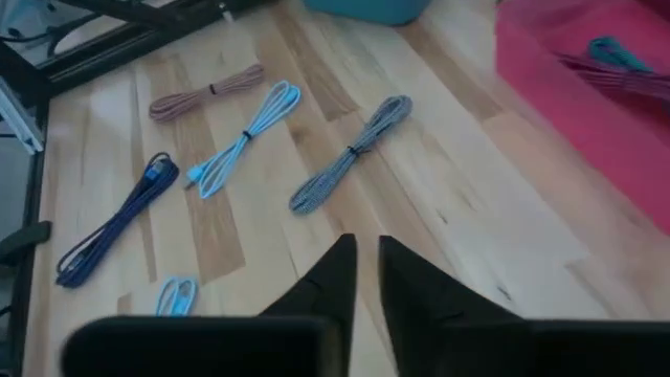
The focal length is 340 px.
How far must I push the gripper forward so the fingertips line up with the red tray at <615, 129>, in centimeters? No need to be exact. To be level with the red tray at <615, 129>, the gripper must still advance 15 cm.
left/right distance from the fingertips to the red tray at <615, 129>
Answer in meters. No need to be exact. Lining my fingers up with the red tray at <615, 129> takes a sideways move of 0.19 m to the right.
